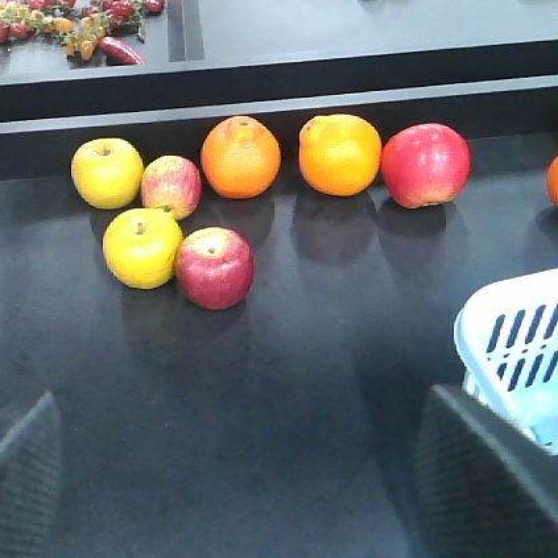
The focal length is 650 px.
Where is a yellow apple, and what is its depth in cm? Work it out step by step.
Pixel: (106, 165)
Edges: (107, 137), (107, 209)
Apparent span = 209 - 137 = 72 px
True span ≈ 8.0 cm
Depth = focal length × true span / apparent span = 650 × 8.0 / 72 = 72.2 cm
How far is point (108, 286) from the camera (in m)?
0.671
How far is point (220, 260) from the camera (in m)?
0.606
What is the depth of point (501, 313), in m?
0.475
